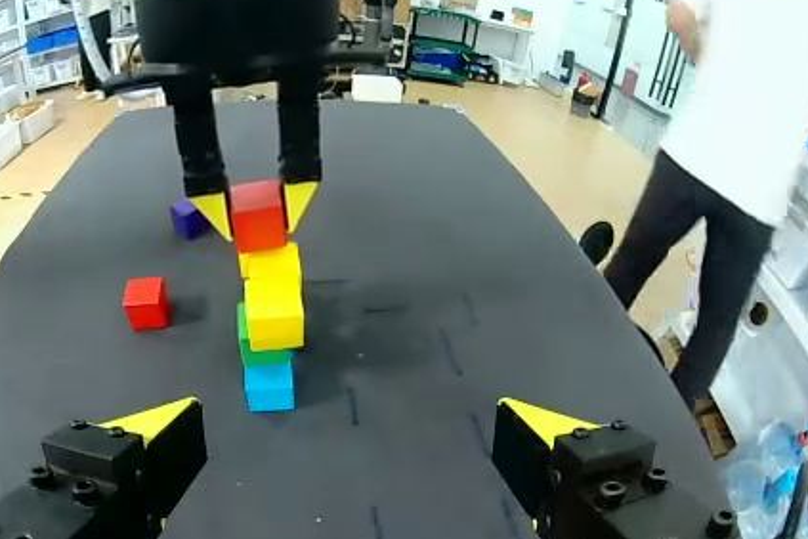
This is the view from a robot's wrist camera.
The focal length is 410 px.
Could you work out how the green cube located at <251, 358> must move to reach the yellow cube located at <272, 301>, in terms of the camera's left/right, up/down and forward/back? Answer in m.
right by 0.020, up by 0.038, back by 0.025
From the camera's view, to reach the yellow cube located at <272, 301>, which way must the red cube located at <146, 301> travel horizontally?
right
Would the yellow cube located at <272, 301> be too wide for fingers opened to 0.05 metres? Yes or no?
No.
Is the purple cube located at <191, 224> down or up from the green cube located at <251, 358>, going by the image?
up
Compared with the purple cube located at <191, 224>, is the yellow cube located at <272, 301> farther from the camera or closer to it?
closer
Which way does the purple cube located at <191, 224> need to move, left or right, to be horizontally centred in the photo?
right
